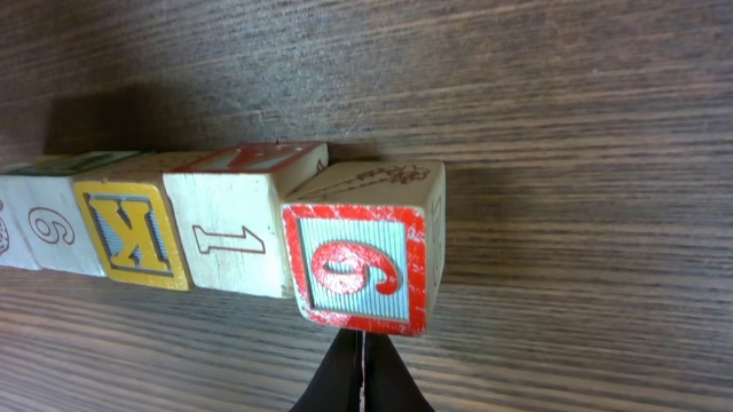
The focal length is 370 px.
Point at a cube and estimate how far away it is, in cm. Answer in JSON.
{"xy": [364, 213], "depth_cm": 6.9}
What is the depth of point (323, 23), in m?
0.088
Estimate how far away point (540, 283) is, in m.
0.095
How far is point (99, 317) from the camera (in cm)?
16.9
